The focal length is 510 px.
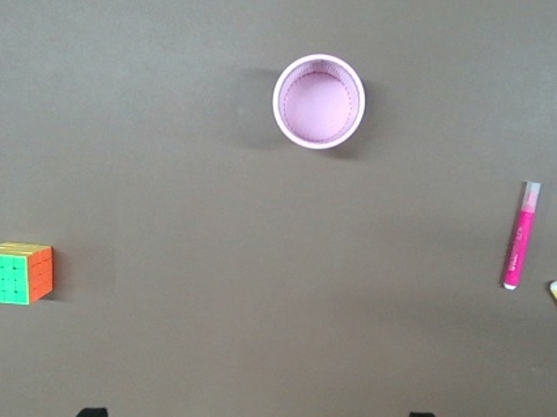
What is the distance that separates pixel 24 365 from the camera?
2.210ft

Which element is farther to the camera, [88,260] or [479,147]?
[88,260]

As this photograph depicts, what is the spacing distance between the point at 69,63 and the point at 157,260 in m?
0.254

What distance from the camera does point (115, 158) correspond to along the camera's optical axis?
625 millimetres

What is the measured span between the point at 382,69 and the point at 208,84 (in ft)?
0.659

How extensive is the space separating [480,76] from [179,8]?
13.79 inches

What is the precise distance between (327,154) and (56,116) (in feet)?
1.074

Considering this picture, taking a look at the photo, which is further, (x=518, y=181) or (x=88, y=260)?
(x=88, y=260)

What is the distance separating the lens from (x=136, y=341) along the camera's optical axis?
65.8 cm

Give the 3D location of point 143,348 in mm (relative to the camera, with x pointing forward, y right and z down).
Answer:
(658, -178, 185)

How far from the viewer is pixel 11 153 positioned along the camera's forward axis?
633mm

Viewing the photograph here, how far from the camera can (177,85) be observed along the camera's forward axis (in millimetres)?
608

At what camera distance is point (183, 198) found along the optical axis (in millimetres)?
626

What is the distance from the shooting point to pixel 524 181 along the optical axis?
0.596 m

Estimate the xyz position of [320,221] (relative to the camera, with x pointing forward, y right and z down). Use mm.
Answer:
(619, 52, 17)

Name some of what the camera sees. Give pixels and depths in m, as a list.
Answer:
- pink cup (317, 101): 0.593 m

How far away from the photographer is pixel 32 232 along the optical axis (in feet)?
2.117

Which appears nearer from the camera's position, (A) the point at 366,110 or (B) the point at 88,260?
(A) the point at 366,110
